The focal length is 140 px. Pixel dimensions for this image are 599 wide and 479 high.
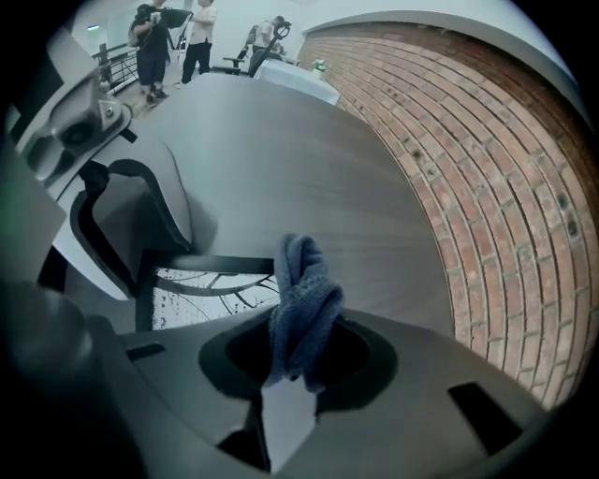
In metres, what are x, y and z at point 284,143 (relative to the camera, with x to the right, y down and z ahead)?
(-0.024, -0.173, 0.233)

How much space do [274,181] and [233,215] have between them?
7.7cm

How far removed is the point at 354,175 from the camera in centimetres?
27.9

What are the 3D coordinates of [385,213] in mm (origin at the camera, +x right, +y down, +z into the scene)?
(187, -50, 272)

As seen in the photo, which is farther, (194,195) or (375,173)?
(375,173)

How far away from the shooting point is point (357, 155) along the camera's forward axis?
332mm

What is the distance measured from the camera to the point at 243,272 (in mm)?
126

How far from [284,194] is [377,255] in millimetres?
176

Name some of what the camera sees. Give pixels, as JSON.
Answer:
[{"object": "brick wall", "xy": [487, 187]}]

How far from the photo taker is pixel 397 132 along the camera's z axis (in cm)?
46.0

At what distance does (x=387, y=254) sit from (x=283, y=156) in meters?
0.249

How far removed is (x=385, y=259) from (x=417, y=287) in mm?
123

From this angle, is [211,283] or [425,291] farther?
[425,291]

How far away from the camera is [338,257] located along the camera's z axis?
0.597ft

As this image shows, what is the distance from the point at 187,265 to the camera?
0.108 m

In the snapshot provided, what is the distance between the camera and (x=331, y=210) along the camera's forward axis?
0.210m

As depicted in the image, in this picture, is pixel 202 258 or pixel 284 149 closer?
pixel 202 258

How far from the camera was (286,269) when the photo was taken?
0.333ft
